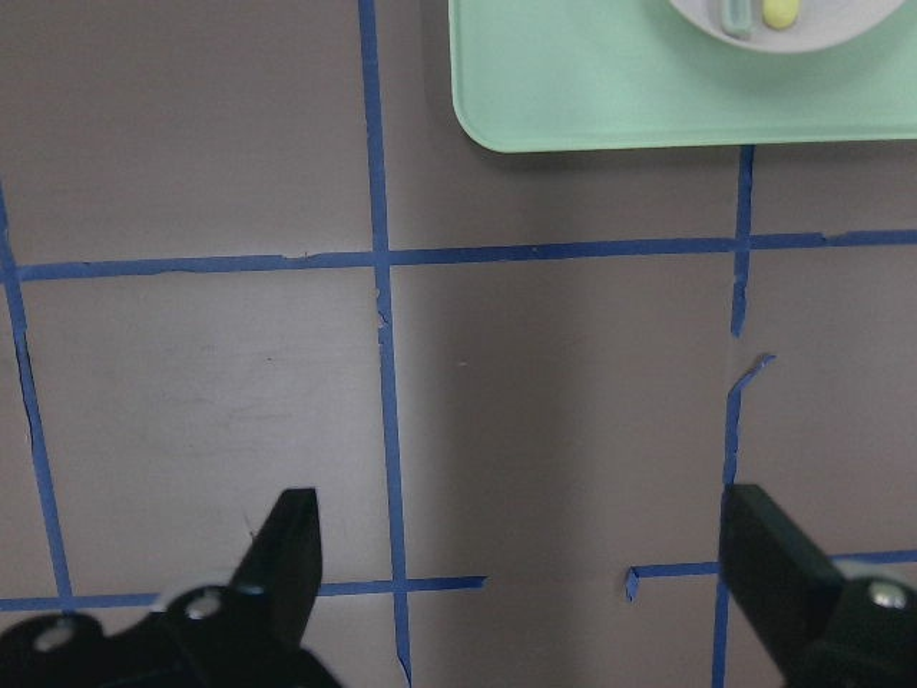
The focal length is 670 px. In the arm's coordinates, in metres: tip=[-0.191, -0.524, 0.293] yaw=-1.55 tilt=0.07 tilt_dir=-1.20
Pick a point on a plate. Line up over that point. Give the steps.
Plate: at (828, 22)
Where the gripper would land: (470, 321)
Gap right in the picture ≈ 0.223 m
Gap up in the picture ≈ 0.180 m
Picture right, in the arm's axes = (cos(yaw), sin(yaw)) = (cos(-1.55), sin(-1.55)) = (0.021, -1.000)
Picture up, in the arm's axes = (-sin(yaw), cos(yaw)) = (1.000, 0.021)
Move = gap right × picture right + gap up × picture up = 0.223 × (0.021, -1.000) + 0.180 × (1.000, 0.021) = (0.185, -0.219) m
Goal = tip + move = (-0.191, -0.524) + (0.185, -0.219) = (-0.006, -0.743) m
Length of the move = √(0.185² + (-0.219)²) = 0.287 m
Lined up to begin with (within 0.02 m)? 0.287 ≥ 0.02, so no
